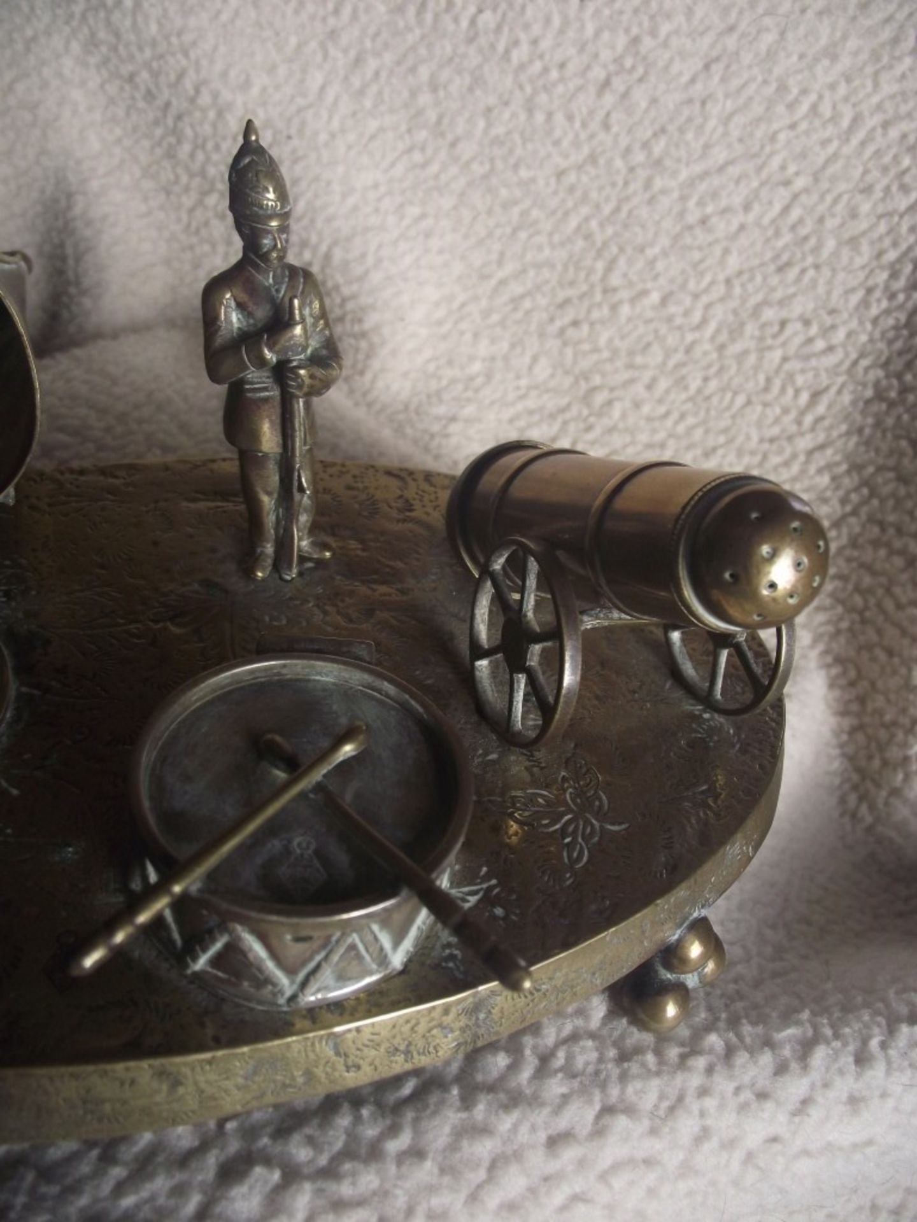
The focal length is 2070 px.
Judging from the image, the soldier's rifle is about 5.2 cm long.
Width-wise, the soldier figurine comes in at 2.3 cm.
In the real world, the longest dimension of the soldier figurine is about 8.1 cm.
The true length of the drumstick located at <212, 855>, not its pixel size, is 5.3 cm.
